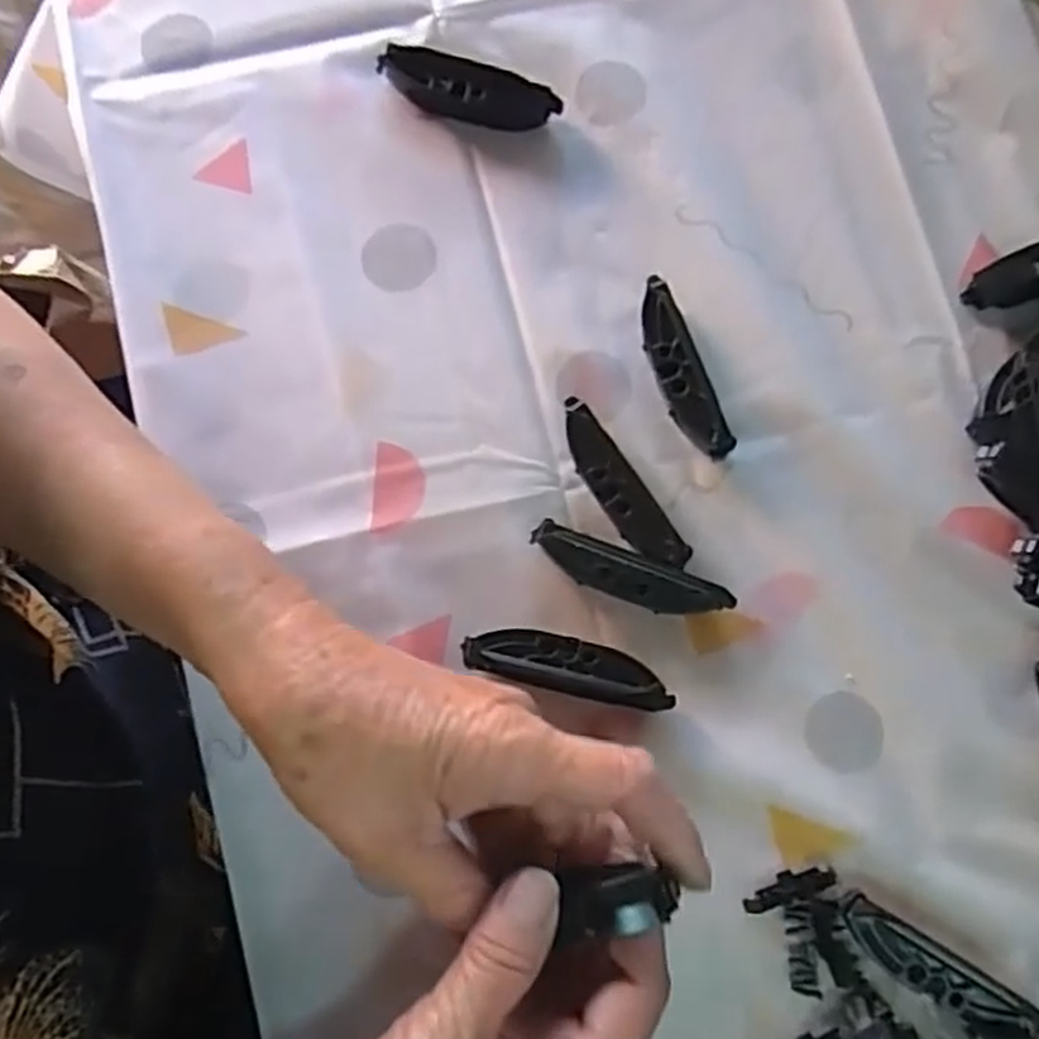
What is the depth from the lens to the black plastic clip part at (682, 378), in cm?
36.0
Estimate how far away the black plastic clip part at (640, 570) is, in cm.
34.5
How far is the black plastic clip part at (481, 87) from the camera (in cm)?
38.8
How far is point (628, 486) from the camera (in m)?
0.342
